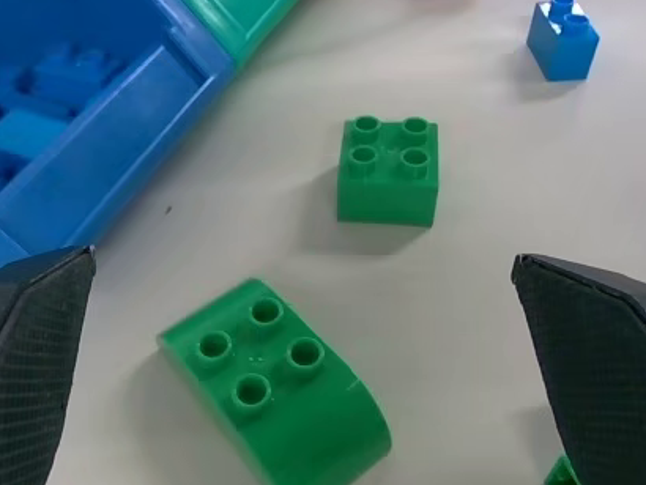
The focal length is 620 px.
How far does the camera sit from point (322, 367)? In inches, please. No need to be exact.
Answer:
6 in
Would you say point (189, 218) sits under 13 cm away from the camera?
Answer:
no
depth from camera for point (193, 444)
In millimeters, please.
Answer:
159 mm
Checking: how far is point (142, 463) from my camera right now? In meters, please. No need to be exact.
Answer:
0.16 m
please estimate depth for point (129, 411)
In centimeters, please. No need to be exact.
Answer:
17 cm
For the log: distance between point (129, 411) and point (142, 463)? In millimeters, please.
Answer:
16 mm
